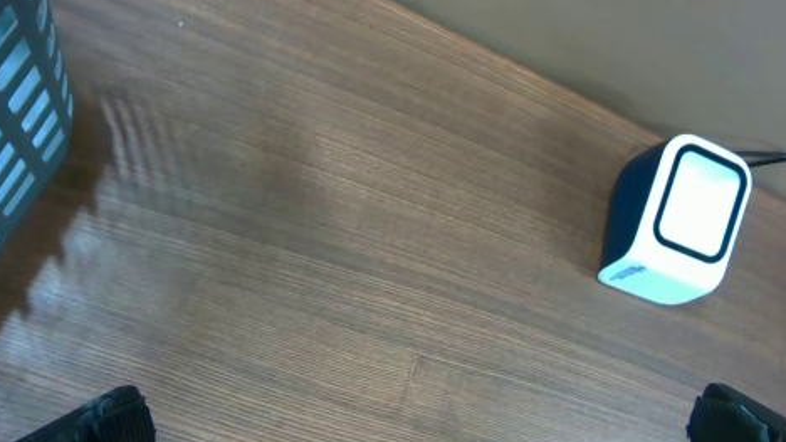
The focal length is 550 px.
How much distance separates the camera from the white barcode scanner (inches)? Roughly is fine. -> 17 inches
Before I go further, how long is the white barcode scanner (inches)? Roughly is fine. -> 6 inches
